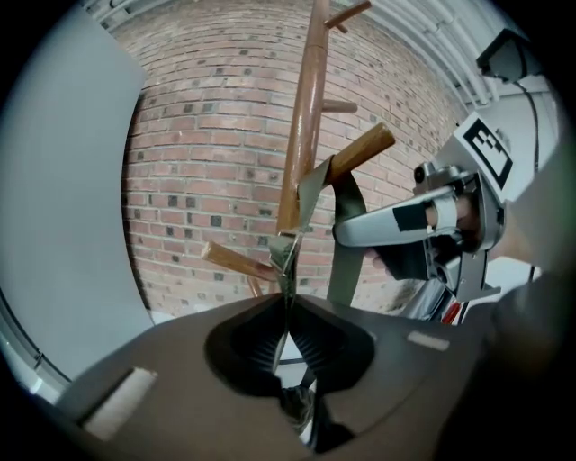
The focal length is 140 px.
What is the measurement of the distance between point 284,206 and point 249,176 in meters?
0.36

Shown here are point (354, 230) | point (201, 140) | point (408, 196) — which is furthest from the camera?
point (408, 196)

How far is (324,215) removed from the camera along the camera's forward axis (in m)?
0.52

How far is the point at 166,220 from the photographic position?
0.42m

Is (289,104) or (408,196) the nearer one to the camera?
(289,104)

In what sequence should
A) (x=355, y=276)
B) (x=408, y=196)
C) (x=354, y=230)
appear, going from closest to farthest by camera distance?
(x=354, y=230), (x=355, y=276), (x=408, y=196)

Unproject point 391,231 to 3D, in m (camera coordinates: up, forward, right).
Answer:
(-0.002, 0.088, 0.078)

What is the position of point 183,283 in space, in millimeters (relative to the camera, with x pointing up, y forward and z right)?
(-241, 498, -467)

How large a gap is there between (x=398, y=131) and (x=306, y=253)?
73.9cm

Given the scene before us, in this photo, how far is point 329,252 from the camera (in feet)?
1.86

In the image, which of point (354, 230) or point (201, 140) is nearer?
point (354, 230)

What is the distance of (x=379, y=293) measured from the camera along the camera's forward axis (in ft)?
2.30

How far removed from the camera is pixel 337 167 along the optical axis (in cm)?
11.2

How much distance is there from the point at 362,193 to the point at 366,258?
1.055ft

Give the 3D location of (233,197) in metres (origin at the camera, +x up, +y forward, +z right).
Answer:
(0.111, 0.446, -0.186)

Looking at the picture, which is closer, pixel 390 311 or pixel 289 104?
pixel 289 104

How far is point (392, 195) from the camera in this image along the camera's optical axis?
54.1 centimetres

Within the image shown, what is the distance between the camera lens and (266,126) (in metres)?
0.40

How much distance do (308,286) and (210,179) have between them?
60.2 cm

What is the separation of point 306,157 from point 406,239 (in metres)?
0.12

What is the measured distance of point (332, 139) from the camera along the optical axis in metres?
0.44

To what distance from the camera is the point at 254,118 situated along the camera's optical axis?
0.38 m

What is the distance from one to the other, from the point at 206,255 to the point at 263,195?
1.266 feet
